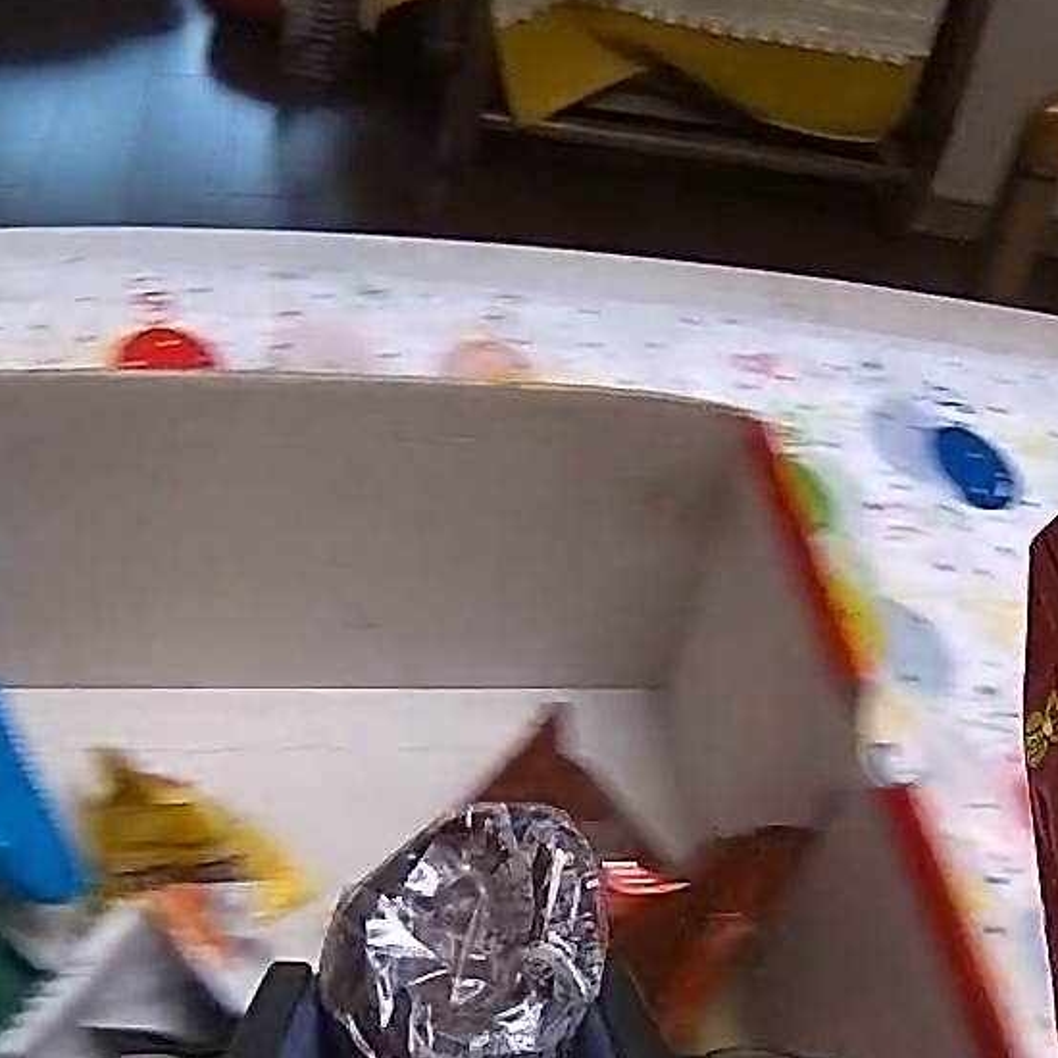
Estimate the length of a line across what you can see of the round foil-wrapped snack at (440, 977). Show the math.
Real size ≈ 2.8 cm
Endpoints: (318, 989), (605, 962)
Size in the image = √((605 - 318)² + (989 - 962)²) = 288 px
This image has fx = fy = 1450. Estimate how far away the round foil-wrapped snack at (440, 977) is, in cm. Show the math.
Distance from the camera = focal length × real size / size in the image = 1450 × 2.8 / 288 = 14.1 cm
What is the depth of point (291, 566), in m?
0.387
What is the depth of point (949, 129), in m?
2.055
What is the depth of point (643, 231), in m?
2.064
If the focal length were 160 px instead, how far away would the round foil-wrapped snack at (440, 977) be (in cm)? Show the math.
Distance from the camera = focal length × real size / size in the image = 160 × 2.8 / 288 = 1.6 cm
